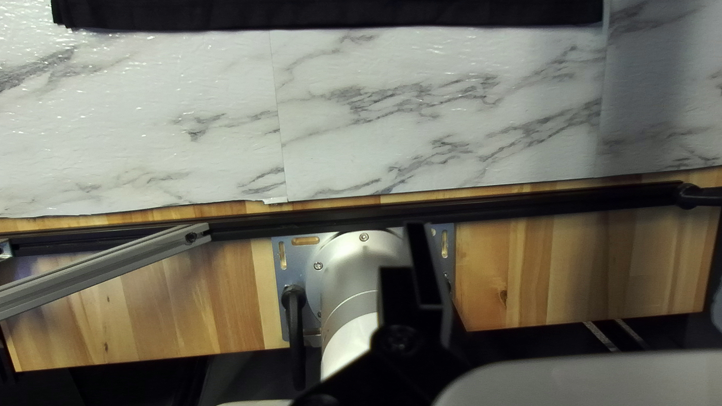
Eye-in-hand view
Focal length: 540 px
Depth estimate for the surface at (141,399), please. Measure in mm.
986 millimeters
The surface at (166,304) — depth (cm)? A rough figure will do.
56 centimeters
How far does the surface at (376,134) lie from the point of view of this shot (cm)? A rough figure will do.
52 centimeters
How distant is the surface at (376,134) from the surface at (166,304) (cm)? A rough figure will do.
28 centimeters
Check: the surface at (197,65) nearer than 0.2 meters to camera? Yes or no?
no
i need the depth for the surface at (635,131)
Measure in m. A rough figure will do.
0.54 meters
